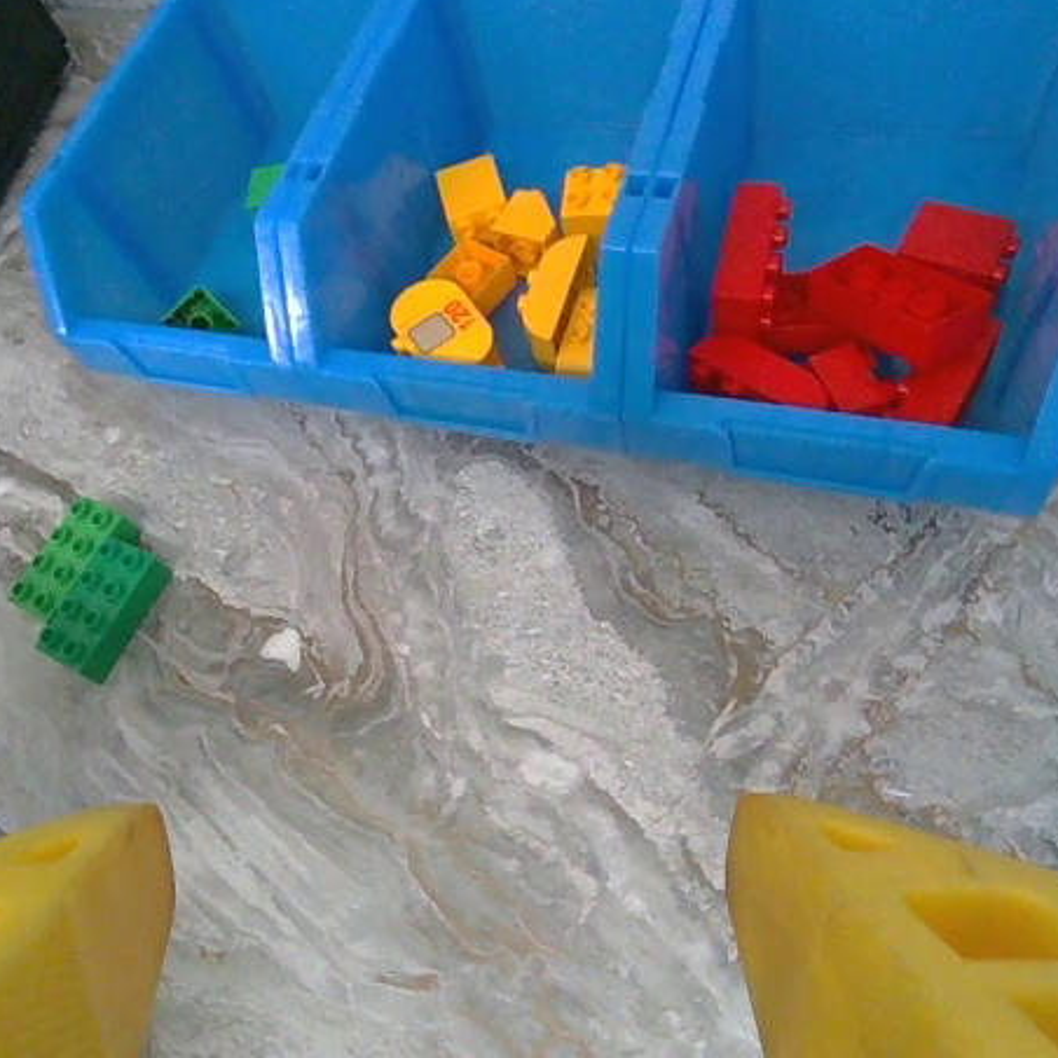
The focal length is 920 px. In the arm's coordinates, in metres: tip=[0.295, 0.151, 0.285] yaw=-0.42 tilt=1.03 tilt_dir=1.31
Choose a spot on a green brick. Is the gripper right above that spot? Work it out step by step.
Green brick: pixel (92, 626)
Going straight down, the gripper lands at: (651, 1004)
Gap right in the image ≈ -0.232 m
Gap up in the image ≈ 0.159 m
Image right, in the arm's axes = (cos(yaw), sin(yaw)) = (cos(-0.42), sin(-0.42)) = (0.913, -0.408)
Image up, in the arm's axes = (-sin(yaw), cos(yaw)) = (0.408, 0.913)
Move = gap right × image right + gap up × image up = -0.232 × (0.913, -0.408) + 0.159 × (0.408, 0.913) = (-0.147, 0.240) m
Goal = tip + move = (0.295, 0.151) + (-0.147, 0.240) = (0.148, 0.391) m
Distance to move = √((-0.147)² + 0.240²) = 0.281 m
Lined up (within 0.02 m)? 0.281 ≥ 0.02, so no
